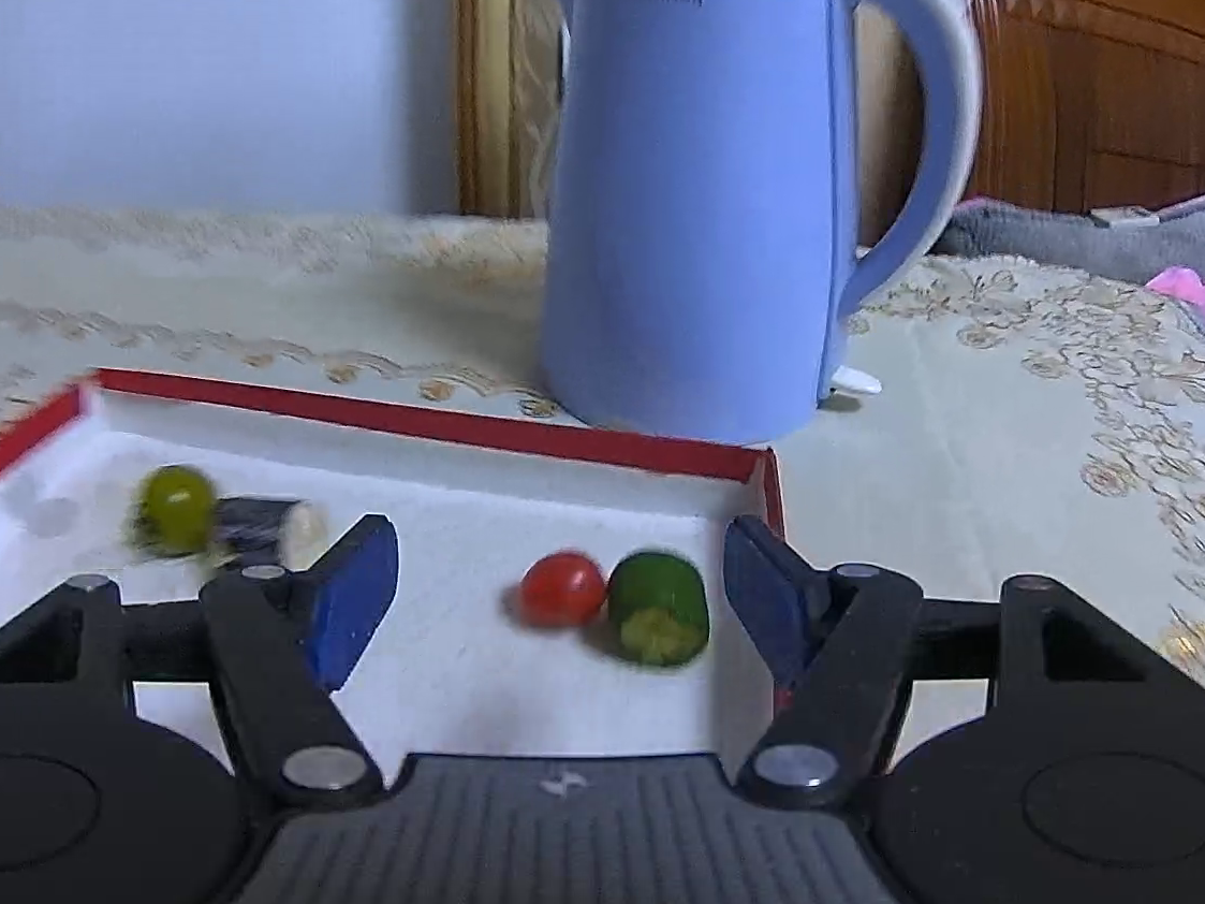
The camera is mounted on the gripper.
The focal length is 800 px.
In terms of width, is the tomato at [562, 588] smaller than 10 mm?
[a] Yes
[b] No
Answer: [b]
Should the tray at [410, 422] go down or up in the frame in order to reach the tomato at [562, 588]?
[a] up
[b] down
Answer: [b]
